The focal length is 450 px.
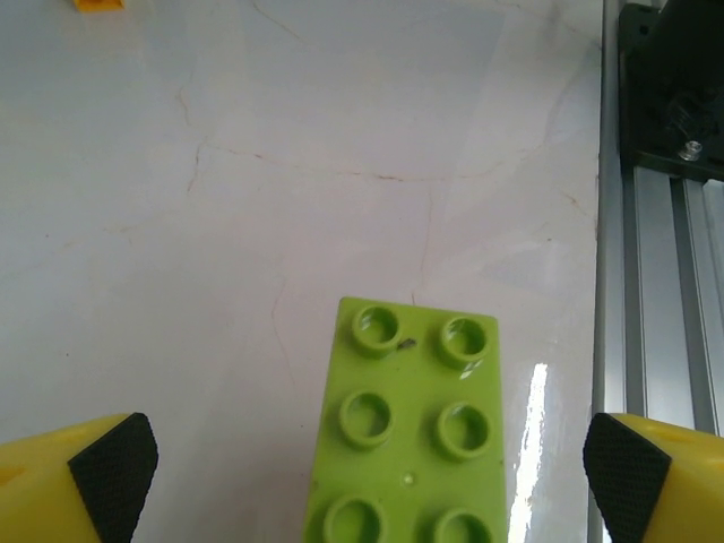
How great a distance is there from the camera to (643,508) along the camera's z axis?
7.6cm

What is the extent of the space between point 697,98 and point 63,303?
38.7cm

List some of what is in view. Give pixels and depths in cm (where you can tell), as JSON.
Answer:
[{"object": "aluminium rail", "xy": [656, 283], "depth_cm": 23.0}, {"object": "long lime green lego brick", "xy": [410, 436], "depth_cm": 7.5}, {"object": "orange brick", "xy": [100, 5]}]

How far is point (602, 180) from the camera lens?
0.267m

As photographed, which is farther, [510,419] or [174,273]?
[174,273]

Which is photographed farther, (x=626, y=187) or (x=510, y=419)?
(x=626, y=187)

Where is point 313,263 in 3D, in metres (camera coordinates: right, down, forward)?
(-0.024, -0.004, 0.218)

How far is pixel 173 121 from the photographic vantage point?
0.267 m

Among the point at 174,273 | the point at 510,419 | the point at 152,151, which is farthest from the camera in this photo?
the point at 152,151

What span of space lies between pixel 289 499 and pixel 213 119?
217 millimetres

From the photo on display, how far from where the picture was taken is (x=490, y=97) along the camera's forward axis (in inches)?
11.89

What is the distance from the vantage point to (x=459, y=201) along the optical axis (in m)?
0.248

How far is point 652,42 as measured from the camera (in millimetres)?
300

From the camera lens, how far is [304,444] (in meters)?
0.172

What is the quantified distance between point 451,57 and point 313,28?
0.106 metres

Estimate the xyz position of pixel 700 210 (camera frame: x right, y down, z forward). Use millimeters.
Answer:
(201, -36, 261)

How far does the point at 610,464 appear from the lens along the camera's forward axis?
8.5cm

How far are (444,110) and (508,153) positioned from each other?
0.172 feet
